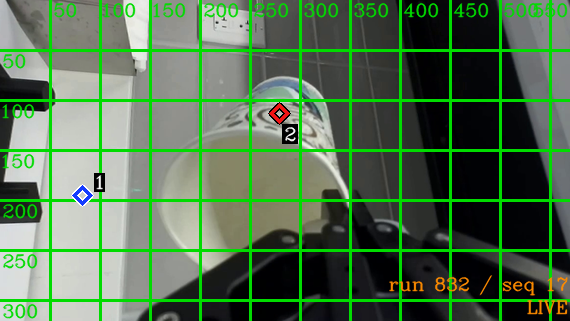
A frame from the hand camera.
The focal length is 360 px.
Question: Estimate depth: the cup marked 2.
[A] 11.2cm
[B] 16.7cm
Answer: [B] 16.7cm

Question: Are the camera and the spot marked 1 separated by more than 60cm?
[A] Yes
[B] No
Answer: [B] No

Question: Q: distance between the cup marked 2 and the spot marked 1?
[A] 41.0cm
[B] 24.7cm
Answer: [A] 41.0cm

